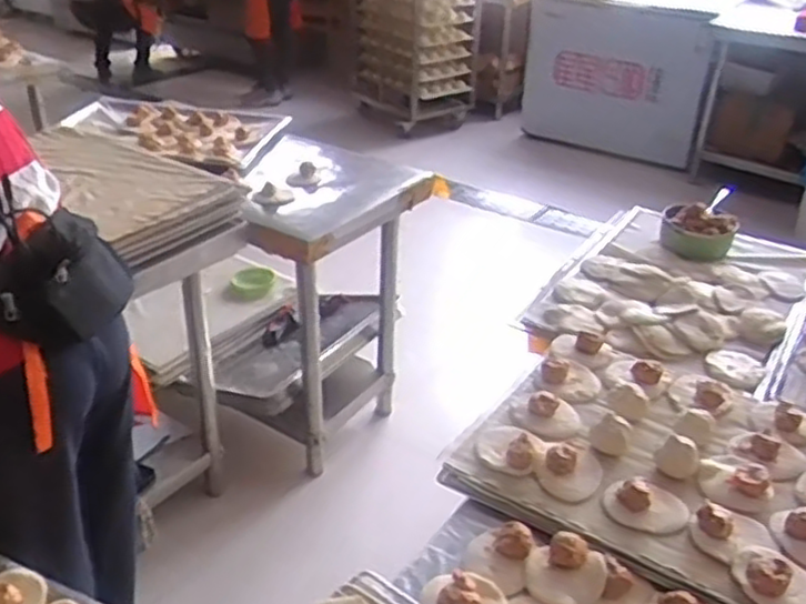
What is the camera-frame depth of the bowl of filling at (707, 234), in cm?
156.3
